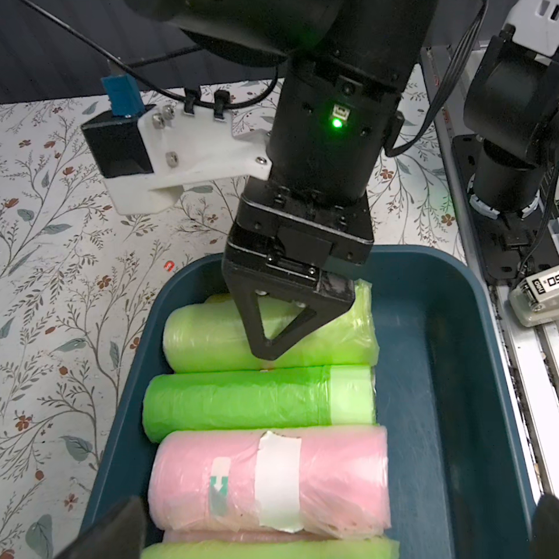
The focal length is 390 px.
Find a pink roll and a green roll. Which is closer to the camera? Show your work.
Pink roll: pixel (289, 480), depth: about 20.6 cm
Green roll: pixel (293, 397), depth: about 24.1 cm
Depths: 20.6 < 24.1
Answer: pink roll
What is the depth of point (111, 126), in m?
0.19
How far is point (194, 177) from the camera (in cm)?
21.2
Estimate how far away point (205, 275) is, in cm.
31.9
